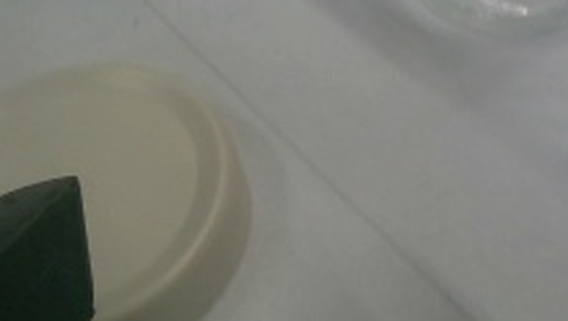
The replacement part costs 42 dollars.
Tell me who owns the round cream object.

Can't tell from the photo.

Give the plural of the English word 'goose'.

The plural of 'goose' is 'geese'.

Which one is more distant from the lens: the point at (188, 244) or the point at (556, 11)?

point at (556, 11)

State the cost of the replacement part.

The replacement part costs 42 dollars.

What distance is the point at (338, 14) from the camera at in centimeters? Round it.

20

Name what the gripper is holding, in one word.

Nothing

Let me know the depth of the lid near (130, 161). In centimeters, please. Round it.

15

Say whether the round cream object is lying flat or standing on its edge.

The round cream object is lying flat.

